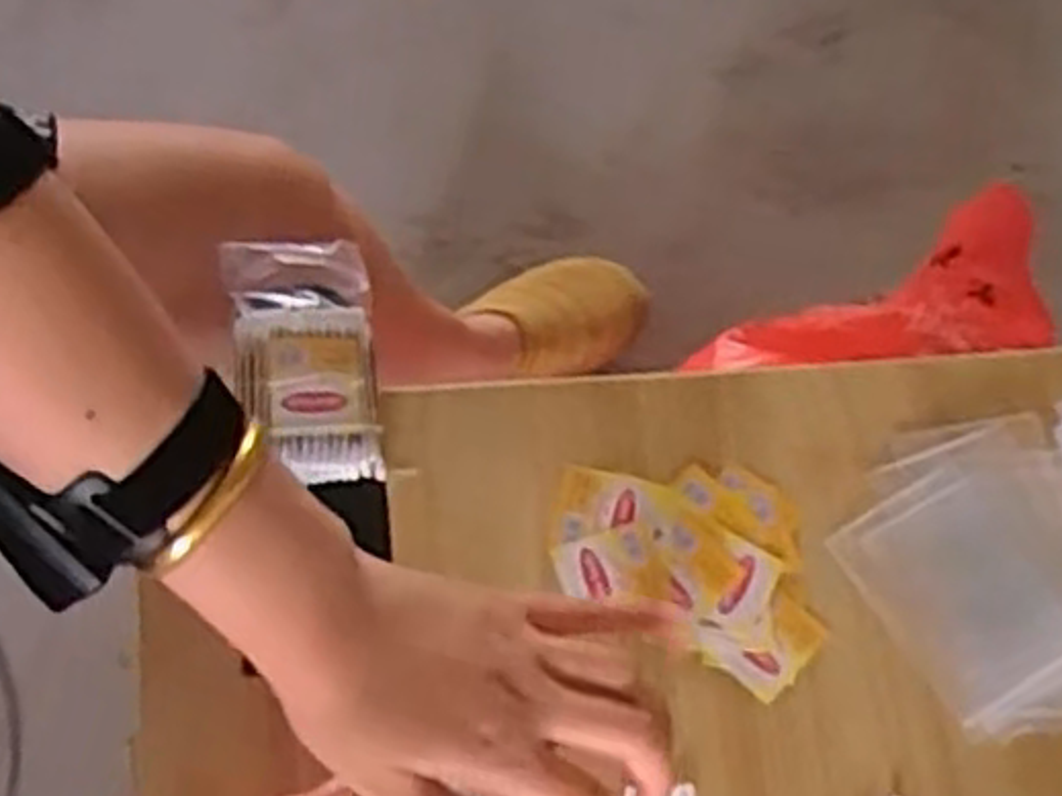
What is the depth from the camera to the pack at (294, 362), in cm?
59.5
